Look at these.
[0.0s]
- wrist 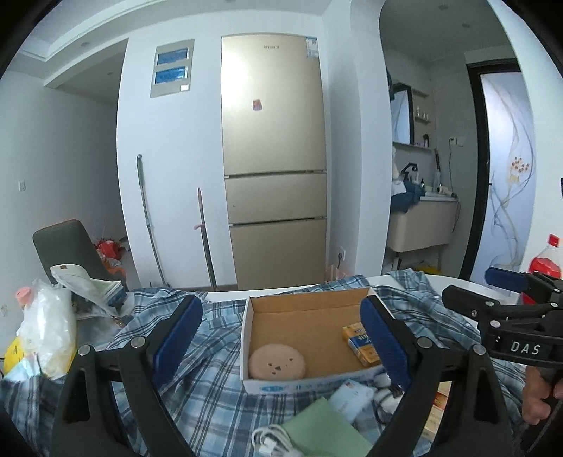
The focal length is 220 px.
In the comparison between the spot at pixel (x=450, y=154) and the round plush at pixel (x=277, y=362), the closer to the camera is the round plush at pixel (x=277, y=362).
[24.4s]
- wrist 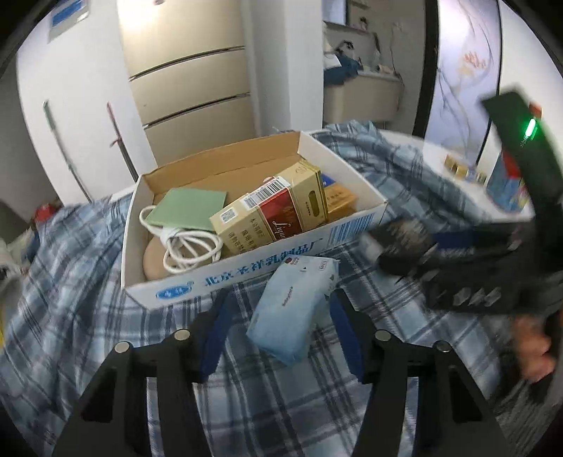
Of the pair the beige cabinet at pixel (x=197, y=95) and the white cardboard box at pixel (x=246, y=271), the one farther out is the beige cabinet.
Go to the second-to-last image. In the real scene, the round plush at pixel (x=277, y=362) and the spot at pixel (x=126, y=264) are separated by 2748 millimetres, point to point.
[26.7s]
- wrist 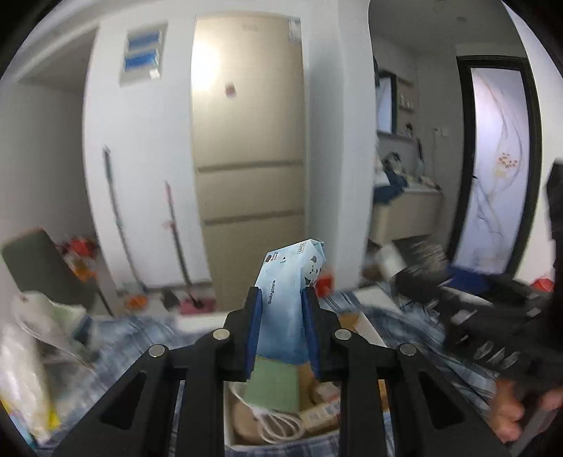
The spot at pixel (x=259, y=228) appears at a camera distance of 1066 millimetres.
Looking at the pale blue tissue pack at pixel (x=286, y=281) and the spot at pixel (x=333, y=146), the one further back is the spot at pixel (x=333, y=146).
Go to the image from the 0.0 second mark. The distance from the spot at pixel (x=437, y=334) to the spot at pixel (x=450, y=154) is 2074 millimetres.
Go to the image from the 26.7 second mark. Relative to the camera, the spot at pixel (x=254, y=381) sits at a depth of 236 millimetres.
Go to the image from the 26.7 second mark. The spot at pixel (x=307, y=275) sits 131 millimetres from the camera.
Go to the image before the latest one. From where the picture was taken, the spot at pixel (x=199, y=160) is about 267 millimetres away.
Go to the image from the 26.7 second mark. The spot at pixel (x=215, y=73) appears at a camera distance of 719 millimetres.
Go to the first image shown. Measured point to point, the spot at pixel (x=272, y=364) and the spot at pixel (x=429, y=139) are 2327 millimetres apart.
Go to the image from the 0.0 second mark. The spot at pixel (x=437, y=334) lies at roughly 287 millimetres from the camera.
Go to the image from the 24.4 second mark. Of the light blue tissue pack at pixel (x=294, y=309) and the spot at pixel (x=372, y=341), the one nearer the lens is the spot at pixel (x=372, y=341).
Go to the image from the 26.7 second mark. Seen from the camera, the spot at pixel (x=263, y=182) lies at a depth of 984 millimetres.
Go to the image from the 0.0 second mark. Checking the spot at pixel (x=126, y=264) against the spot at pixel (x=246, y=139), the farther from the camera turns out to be the spot at pixel (x=126, y=264).
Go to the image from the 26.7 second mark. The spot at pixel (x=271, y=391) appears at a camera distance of 225 millimetres.
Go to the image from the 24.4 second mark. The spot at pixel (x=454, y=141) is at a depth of 1245 millimetres.
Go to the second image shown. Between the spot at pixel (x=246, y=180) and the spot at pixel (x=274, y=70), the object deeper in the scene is the spot at pixel (x=274, y=70).
